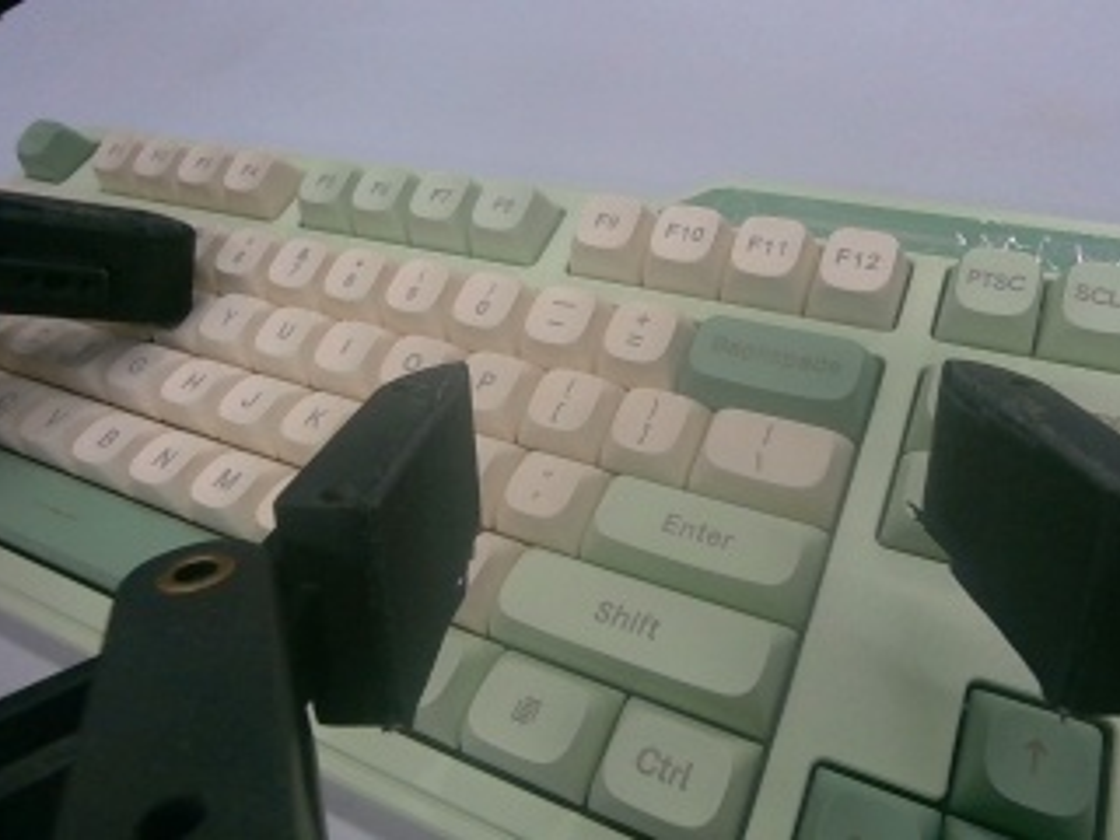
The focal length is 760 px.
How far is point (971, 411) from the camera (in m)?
0.087
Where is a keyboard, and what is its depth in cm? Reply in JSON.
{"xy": [729, 673], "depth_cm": 11.6}
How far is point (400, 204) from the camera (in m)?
0.193
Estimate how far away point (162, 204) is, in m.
0.227
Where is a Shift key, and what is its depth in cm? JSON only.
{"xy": [670, 645], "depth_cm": 12.1}
